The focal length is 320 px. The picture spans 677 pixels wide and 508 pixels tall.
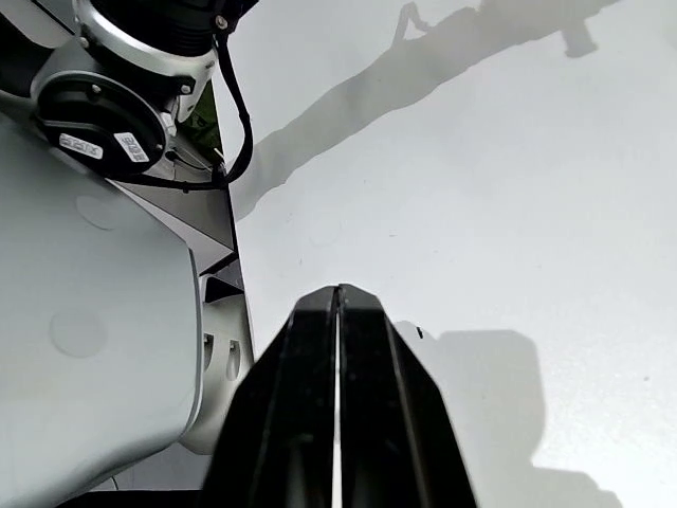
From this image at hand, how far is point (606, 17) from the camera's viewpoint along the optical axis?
0.191m

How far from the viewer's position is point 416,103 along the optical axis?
9.72 inches

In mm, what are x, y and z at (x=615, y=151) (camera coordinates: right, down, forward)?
(143, -62, 165)

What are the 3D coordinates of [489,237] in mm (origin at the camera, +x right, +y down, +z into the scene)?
(86, -20, 183)

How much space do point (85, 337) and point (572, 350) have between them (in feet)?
0.679

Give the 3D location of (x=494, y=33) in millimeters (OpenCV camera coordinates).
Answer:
(113, -173, 231)

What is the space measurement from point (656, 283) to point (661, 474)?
0.076 m

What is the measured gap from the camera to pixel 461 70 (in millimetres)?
235

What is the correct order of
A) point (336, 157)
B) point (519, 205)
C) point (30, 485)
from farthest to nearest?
point (336, 157) → point (519, 205) → point (30, 485)

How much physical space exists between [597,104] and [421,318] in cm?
15.4

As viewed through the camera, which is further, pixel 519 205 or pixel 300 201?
pixel 300 201

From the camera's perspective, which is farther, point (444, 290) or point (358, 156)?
point (358, 156)

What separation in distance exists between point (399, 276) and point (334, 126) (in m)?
0.164

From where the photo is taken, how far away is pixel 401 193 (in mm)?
226

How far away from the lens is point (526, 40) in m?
0.215

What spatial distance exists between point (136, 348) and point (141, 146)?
121 mm

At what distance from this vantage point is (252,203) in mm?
315

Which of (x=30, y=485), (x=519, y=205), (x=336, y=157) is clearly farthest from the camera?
(x=336, y=157)

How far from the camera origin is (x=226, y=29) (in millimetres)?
172

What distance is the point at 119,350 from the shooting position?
13.7 cm

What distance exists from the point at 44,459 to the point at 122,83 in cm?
17.3

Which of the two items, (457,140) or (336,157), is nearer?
(457,140)

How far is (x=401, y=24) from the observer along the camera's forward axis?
0.941 feet
